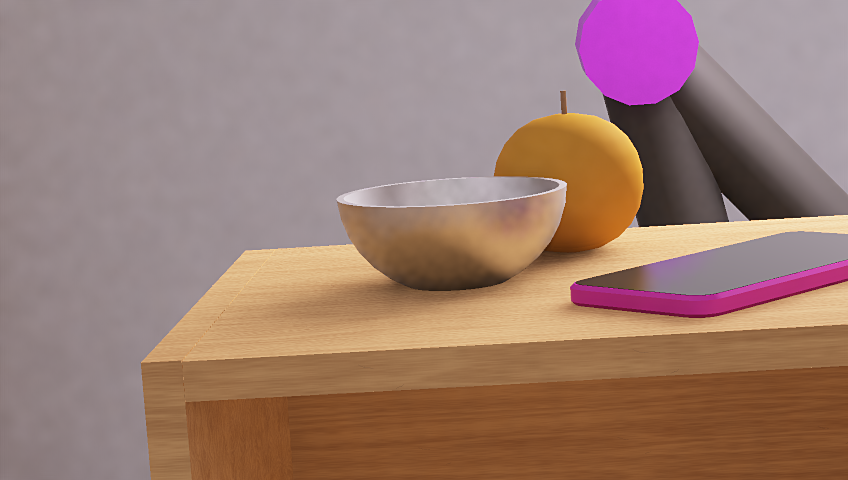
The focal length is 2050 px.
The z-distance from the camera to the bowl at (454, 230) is three feet.
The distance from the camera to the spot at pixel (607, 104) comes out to five feet.
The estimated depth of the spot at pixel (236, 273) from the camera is three feet.
